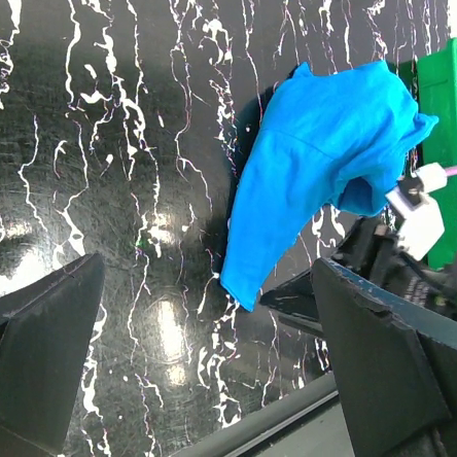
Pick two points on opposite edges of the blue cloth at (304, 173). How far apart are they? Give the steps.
Physical size ≈ 23.0 cm
Endpoints: (227, 251), (398, 79)
Size in the image = √((398 - 227)² + (251 - 79)²) = 243 px
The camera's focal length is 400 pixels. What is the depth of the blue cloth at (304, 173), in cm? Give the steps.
Distance from the camera = focal length · physical size / size in the image = 400 · 23.0 / 243 = 37.9 cm
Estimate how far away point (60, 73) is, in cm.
29.2
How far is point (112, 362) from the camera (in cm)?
31.4
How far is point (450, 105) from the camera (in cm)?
59.8
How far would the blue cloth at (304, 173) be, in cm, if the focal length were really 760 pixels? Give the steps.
Distance from the camera = focal length · physical size / size in the image = 760 · 23.0 / 243 = 71.9 cm
